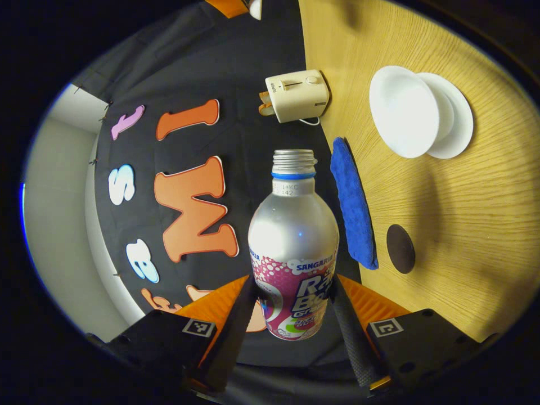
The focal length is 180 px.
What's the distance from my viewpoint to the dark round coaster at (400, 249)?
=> 23.0 cm
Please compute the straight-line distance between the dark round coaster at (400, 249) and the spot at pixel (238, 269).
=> 52.2 cm
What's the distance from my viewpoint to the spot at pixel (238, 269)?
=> 59.4 cm
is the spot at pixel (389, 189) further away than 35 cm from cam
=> No
